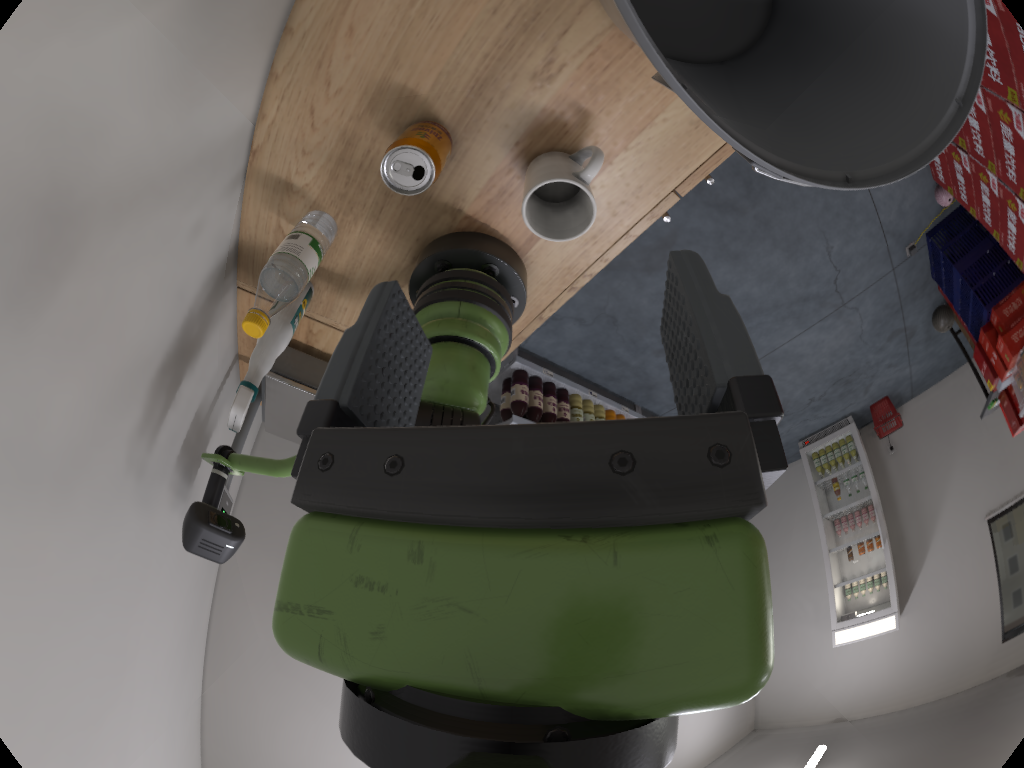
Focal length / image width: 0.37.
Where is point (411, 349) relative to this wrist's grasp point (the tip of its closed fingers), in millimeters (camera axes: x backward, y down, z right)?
(-4, 16, -44)

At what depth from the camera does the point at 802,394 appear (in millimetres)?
2203

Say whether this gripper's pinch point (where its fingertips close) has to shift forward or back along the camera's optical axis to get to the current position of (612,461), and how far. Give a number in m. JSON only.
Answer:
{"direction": "back", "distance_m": 0.066}

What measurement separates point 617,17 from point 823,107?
18.2cm

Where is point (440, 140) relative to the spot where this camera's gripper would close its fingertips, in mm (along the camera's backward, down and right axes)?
(-218, -239, -86)

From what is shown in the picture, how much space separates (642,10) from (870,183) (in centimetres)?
28.8

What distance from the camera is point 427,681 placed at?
4.5 centimetres

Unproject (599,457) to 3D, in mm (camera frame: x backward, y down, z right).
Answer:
(-63, 13, 15)

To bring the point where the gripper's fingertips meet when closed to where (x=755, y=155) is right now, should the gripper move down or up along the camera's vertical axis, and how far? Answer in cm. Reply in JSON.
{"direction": "up", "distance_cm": 9.7}

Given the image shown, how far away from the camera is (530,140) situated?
382mm

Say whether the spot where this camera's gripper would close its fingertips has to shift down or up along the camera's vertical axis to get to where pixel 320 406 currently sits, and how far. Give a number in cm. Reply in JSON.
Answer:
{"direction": "down", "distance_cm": 3.4}

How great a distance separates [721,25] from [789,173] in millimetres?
281

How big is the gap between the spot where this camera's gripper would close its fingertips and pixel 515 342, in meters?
0.56

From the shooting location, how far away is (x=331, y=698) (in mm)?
1022

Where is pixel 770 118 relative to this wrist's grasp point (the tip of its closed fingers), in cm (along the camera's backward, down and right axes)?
(-6.2, -17.8, 19.2)

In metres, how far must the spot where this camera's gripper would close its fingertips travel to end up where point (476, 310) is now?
0.33

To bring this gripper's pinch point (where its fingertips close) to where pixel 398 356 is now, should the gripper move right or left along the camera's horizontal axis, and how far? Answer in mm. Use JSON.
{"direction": "left", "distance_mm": 46}

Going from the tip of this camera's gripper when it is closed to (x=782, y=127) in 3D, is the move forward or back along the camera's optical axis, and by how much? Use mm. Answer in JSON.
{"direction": "forward", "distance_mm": 53}

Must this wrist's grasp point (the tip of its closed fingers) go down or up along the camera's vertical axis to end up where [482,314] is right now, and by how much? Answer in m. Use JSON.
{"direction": "up", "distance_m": 0.056}

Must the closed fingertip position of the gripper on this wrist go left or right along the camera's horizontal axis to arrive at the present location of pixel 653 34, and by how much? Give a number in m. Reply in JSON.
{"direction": "right", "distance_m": 0.141}
